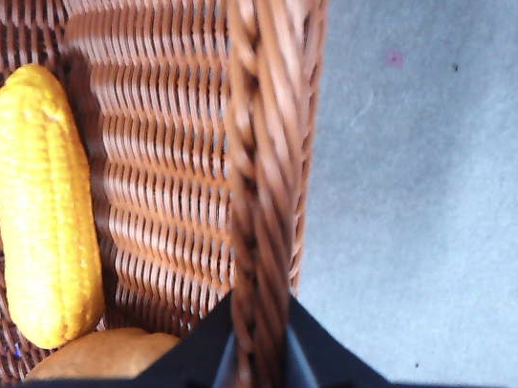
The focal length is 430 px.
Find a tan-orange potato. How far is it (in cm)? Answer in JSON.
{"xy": [104, 354], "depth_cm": 19.0}
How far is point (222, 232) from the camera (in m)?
0.182
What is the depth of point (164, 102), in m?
0.188
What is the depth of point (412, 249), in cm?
29.6
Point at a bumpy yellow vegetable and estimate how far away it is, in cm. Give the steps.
Position in the image: (47, 202)
Endpoints: (27, 64), (61, 345)
Size in the image = sqrt((61 - 27)**2 + (345 - 64)**2) = 283 px
Physical size ~ 13.5 cm
Depth = focal length * physical size / size in the image = 430 * 13.5 / 283 = 20.5 cm
